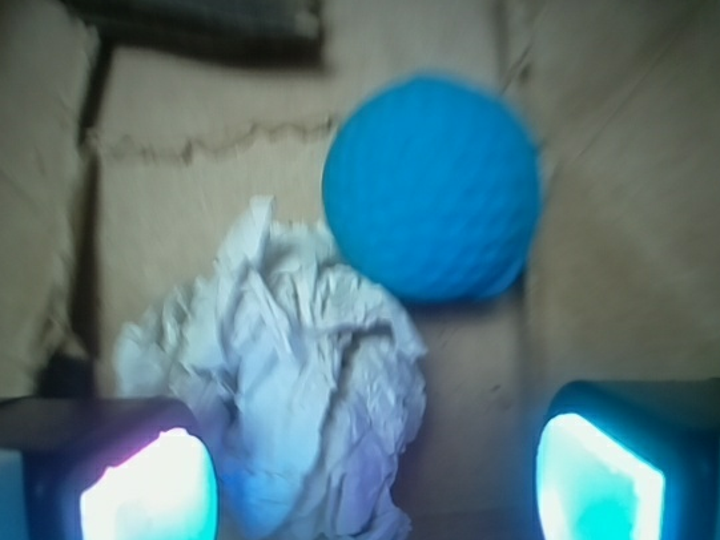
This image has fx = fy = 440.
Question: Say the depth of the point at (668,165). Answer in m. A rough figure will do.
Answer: 0.10

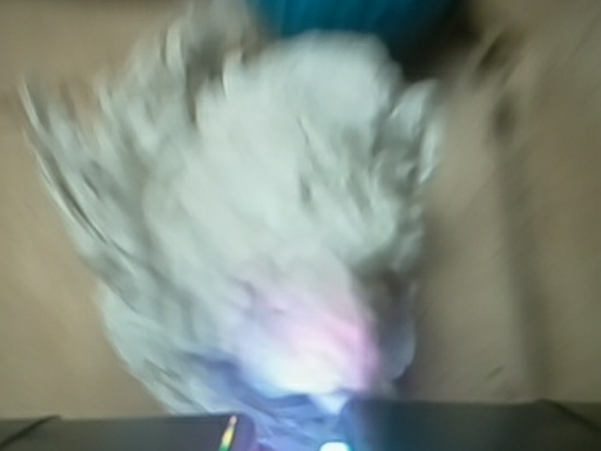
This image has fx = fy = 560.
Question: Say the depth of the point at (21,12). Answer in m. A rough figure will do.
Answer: 0.11

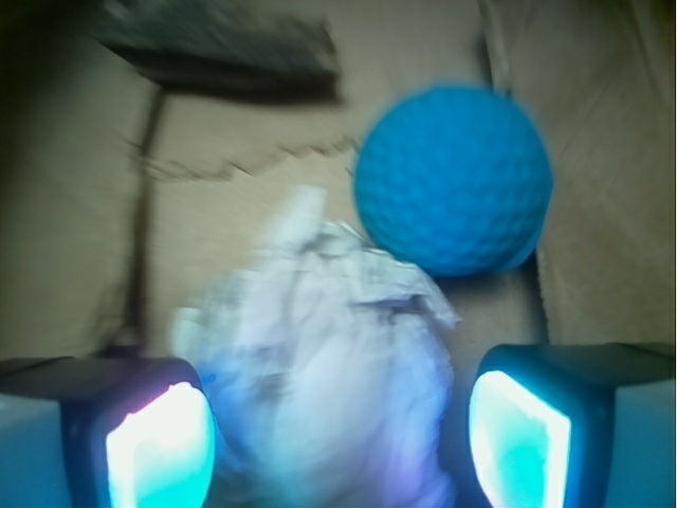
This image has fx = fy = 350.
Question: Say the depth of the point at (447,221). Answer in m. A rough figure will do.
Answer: 0.06

